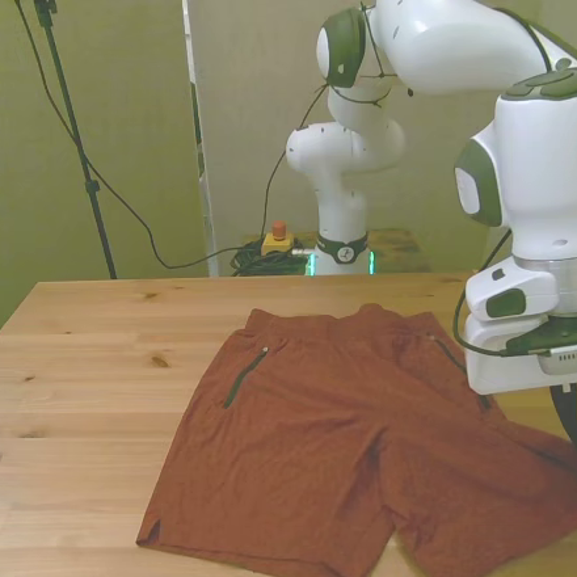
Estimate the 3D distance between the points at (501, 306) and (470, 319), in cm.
4.1
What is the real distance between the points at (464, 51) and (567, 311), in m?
0.326
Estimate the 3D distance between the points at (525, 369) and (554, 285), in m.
0.089
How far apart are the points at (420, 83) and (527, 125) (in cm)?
27.2
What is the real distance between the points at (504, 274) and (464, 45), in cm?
28.3
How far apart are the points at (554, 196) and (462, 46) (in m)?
0.275
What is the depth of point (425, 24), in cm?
57.3
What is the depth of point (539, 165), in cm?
37.9
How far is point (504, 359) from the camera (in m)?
0.462
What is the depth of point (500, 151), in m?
0.411
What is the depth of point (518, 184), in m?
0.398
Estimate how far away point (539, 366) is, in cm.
45.5
